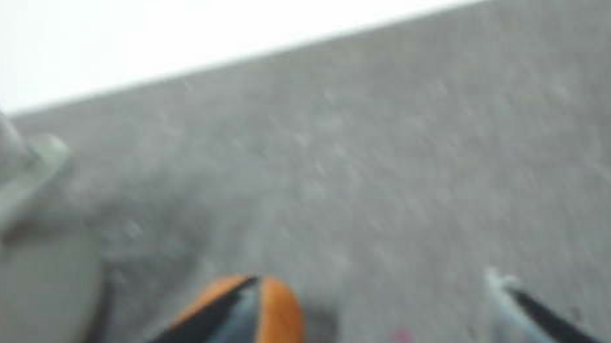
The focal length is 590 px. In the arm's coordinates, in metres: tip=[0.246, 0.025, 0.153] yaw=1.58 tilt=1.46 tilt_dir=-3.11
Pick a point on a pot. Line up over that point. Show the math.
Pot: pixel (12, 270)
Going straight down, the gripper lands: below the picture
Gap right in the picture ≈ -0.205 m
Gap up in the picture ≈ 0.138 m
Picture right, in the arm's axes = (cos(yaw), sin(yaw)) = (cos(1.58), sin(1.58)) = (-0.009, 1.000)
Picture up, in the arm's axes = (-sin(yaw), cos(yaw)) = (-1.000, -0.009)
Move = gap right · picture right + gap up · picture up = -0.205 · (-0.009, 1.000) + 0.138 · (-1.000, -0.009) = (-0.136, -0.206) m
Goal = tip + move = (0.246, 0.025) + (-0.136, -0.206) = (0.110, -0.181) m
Distance to move = √((-0.136)² + (-0.206)²) = 0.247 m
Lined up already (within 0.02 m)? 0.247 ≥ 0.02, so no
